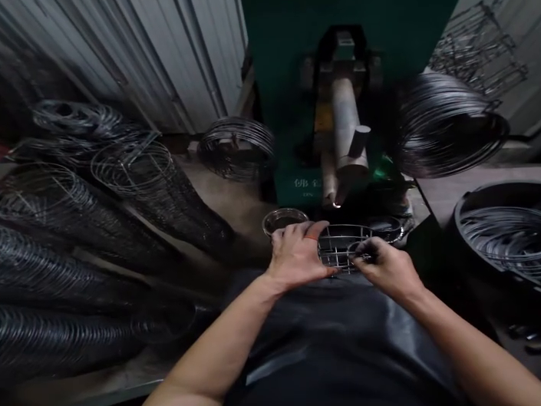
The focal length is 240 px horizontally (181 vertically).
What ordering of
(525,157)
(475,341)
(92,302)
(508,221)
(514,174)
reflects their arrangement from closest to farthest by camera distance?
(475,341)
(508,221)
(514,174)
(92,302)
(525,157)

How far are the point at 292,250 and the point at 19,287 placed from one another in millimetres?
703

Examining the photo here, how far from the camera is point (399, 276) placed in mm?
278

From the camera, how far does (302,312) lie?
45.0 centimetres

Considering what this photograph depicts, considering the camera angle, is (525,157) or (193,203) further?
(525,157)

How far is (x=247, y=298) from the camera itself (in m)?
0.317

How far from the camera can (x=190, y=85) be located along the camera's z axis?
46.38 inches

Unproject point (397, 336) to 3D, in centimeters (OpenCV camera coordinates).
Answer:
(21.7, 30.3, 37.6)

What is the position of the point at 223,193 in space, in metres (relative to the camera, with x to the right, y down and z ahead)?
(-0.252, -0.062, 1.363)

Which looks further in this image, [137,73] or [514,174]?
[137,73]

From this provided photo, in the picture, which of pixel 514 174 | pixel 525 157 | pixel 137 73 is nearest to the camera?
pixel 514 174

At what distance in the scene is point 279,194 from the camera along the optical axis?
0.977 meters

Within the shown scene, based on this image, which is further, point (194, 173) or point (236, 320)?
point (194, 173)

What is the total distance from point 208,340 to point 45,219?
629mm

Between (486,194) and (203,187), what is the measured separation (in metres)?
1.251

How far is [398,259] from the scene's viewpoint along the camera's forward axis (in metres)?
0.289

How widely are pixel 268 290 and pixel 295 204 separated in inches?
28.54

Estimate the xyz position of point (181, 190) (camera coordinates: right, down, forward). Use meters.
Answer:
(-0.256, -0.045, 0.734)

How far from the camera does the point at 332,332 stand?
404 mm

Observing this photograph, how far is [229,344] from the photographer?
0.925 ft

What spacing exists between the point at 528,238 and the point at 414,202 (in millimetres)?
703

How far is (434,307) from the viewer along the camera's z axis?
0.262 metres

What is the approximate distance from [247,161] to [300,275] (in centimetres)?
42.4
